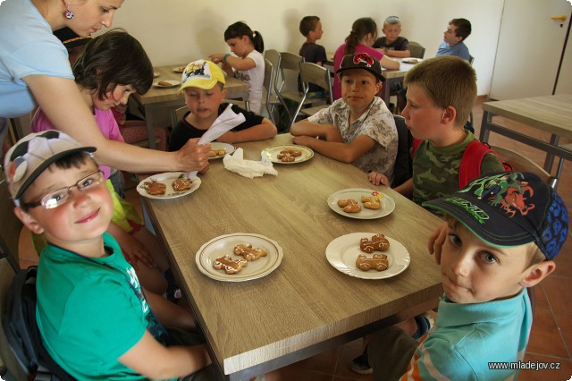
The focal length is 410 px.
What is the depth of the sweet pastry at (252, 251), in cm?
114.9
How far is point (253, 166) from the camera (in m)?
1.715
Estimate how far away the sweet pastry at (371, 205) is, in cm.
139.6
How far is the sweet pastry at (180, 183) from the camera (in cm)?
159.0
